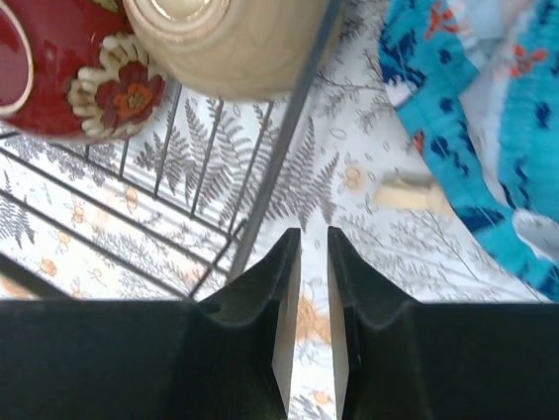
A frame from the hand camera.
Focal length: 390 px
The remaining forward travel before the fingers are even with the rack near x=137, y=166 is 12 centimetres.
